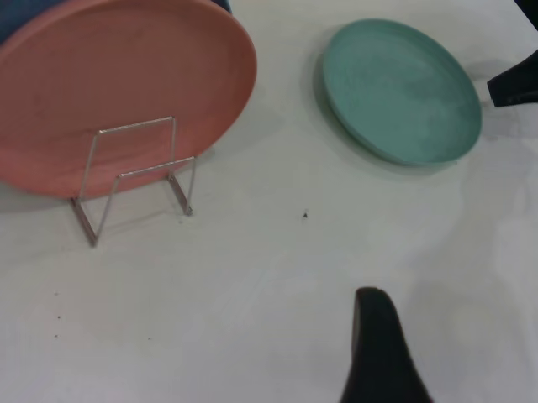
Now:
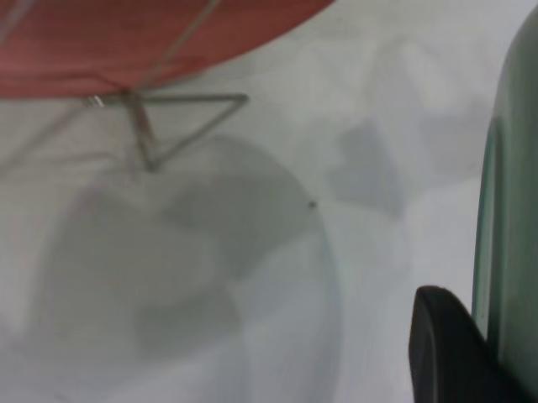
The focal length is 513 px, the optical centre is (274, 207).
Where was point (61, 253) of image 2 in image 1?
[144, 266]
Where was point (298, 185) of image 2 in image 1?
[293, 205]
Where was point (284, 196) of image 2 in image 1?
[283, 214]
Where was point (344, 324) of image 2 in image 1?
[344, 291]
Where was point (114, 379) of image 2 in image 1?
[183, 330]
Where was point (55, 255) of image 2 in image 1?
[141, 267]
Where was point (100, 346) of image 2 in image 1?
[172, 313]
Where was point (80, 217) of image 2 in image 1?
[151, 246]
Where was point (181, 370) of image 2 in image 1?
[224, 324]
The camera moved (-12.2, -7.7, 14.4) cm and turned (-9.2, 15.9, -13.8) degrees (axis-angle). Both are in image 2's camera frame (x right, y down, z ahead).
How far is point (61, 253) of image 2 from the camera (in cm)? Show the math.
In image 1: (144, 266)
Lens distortion: small
Without the rotation = (144, 266) rotated by (9.2, -15.9, 13.8) degrees = (-24, 130)
Parallax in y = 130 - 253 = -123 px
Pixels from centre = 130 - 207 = -77 px
Depth = (focal length * move down - pixels from centre * move ahead) / parallax = (513 * (-7.7) - (-77) * 14.4) / (-123) = (-3950.1 - (-1108.8)) / (-123) = -2841.3 / (-123) = 23.1 cm
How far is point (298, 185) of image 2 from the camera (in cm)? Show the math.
In image 1: (293, 205)
Lens distortion: small
Without the rotation = (293, 205) rotated by (9.2, -15.9, 13.8) degrees = (159, 108)
Parallax in x = 159 - 298 = -139 px
Pixels from centre = 159 - 274 = -115 px
Depth = (focal length * move right - pixels from centre * move ahead) / parallax = (513 * (-12.2) - (-115) * 14.4) / (-139) = (-6258.6 - (-1656)) / (-139) = -4602.6 / (-139) = 33.1 cm
